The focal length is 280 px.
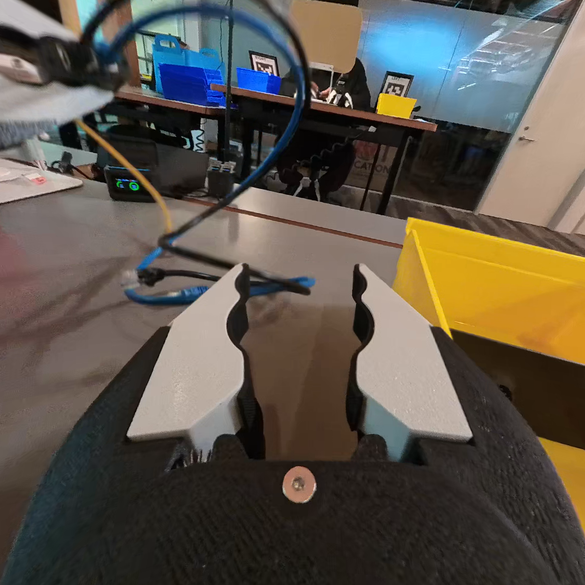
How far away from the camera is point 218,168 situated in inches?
21.74

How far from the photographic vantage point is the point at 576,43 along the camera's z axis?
2602 millimetres

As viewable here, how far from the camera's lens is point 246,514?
1.86 inches

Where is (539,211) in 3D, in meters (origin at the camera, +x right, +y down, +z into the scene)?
(3.132, -1.030, 3.424)

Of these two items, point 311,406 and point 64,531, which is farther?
point 311,406

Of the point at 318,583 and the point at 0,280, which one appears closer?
the point at 318,583

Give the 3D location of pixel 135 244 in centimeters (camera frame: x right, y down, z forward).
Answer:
(-20.2, -6.3, 37.0)

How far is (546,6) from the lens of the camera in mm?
2545

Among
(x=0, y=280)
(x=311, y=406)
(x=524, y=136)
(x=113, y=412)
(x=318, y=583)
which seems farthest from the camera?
(x=524, y=136)

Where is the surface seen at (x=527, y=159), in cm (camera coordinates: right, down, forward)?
(275.9, -156.6, 317.2)

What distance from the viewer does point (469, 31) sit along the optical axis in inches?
108.32

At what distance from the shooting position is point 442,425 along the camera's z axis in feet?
0.205

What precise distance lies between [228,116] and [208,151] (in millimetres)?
1869

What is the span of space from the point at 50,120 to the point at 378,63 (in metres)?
3.888

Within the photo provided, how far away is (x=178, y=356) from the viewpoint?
0.083 metres

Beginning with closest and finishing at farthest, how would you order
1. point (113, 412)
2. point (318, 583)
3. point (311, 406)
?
1. point (318, 583)
2. point (113, 412)
3. point (311, 406)

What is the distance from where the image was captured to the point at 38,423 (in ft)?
0.581

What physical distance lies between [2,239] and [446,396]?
0.468m

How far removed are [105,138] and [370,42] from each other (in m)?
3.667

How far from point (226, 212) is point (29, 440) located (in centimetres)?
41.2

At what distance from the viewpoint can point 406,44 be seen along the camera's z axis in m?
2.907

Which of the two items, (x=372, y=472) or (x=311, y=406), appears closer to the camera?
(x=372, y=472)

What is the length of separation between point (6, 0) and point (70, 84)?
1.71 inches
